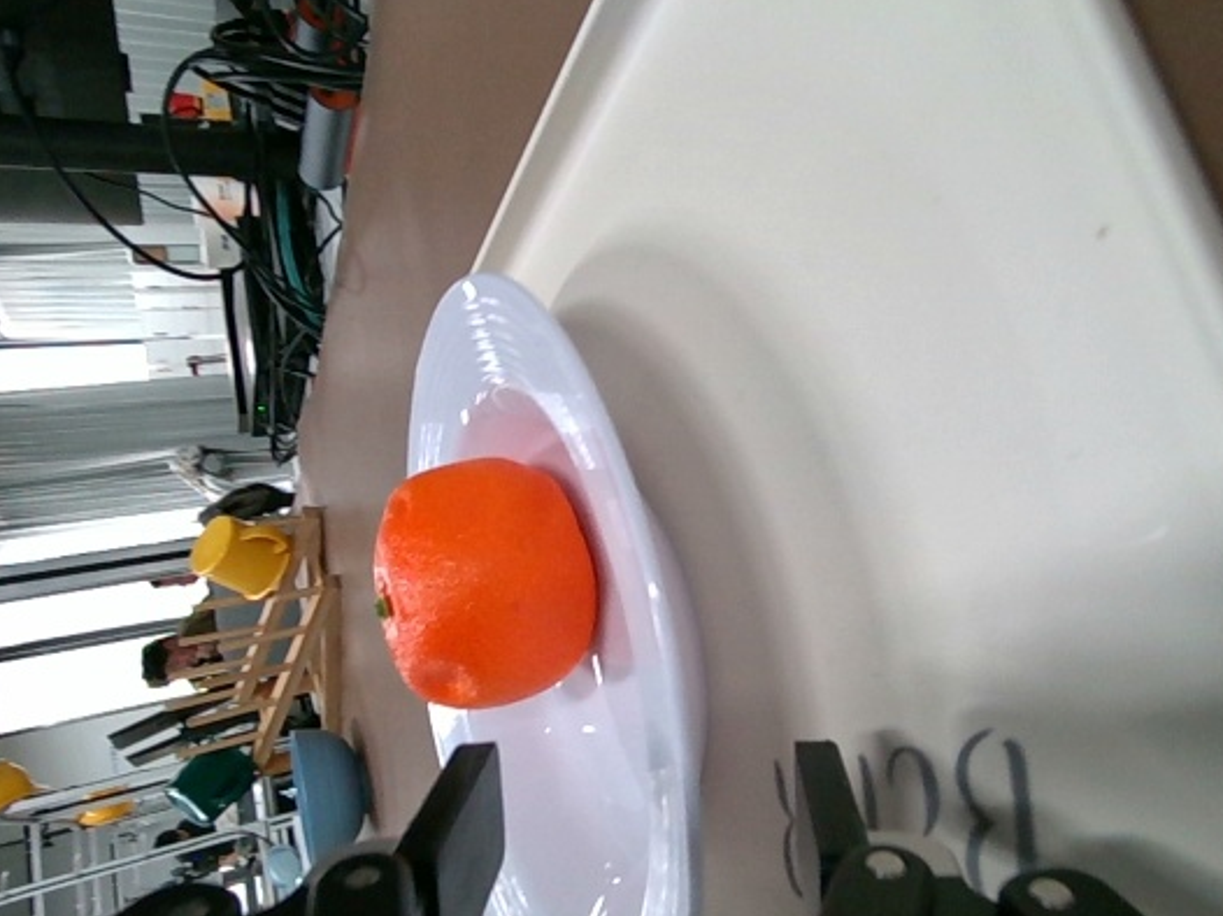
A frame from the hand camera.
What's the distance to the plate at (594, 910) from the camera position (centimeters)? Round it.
Looks like 25 centimeters.
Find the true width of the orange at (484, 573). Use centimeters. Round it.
Just about 6 centimeters.
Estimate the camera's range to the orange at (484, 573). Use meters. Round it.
Depth: 0.24 meters.
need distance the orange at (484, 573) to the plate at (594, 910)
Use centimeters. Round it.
About 10 centimeters apart.
